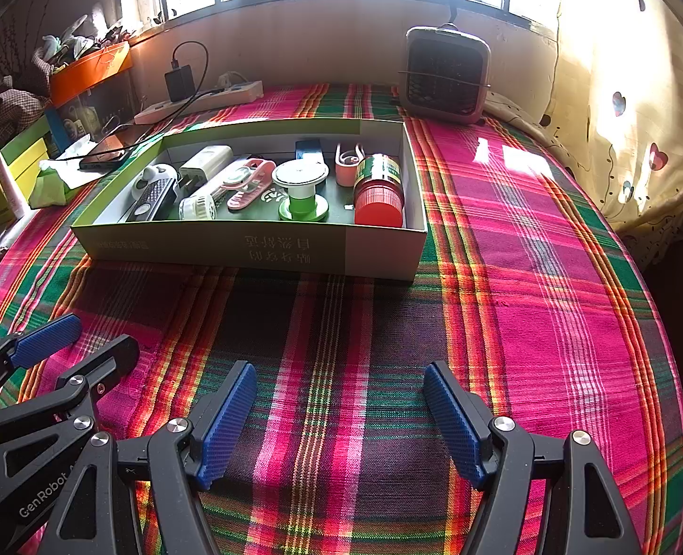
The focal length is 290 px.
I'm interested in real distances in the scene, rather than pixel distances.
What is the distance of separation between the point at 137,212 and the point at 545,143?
1.716ft

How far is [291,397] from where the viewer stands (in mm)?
115

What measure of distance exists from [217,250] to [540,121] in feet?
1.978

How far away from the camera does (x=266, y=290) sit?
0.152 m

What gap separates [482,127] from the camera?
1.134 feet

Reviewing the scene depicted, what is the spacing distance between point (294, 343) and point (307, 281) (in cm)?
3.7

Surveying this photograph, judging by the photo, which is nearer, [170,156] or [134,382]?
[134,382]

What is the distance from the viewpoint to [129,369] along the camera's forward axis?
114 millimetres

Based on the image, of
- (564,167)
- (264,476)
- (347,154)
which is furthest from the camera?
(564,167)

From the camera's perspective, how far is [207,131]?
235 millimetres

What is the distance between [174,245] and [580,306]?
0.256 m

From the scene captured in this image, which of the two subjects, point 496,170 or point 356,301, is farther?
point 496,170

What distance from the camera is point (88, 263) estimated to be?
169 millimetres

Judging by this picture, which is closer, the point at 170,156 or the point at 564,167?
the point at 170,156

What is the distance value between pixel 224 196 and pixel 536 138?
0.453m

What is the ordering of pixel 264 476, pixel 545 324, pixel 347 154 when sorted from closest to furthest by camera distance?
1. pixel 264 476
2. pixel 545 324
3. pixel 347 154

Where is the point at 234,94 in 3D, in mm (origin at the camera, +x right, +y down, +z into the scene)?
(-176, -309, 393)

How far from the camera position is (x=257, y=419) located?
4.25 inches

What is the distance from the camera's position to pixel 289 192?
0.170 metres

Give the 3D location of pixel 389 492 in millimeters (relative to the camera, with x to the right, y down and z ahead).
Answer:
(19, 82, 88)

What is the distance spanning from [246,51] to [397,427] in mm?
652

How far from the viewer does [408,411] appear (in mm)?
110

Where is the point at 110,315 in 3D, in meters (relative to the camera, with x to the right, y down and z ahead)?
(-0.145, 0.022, 0.140)
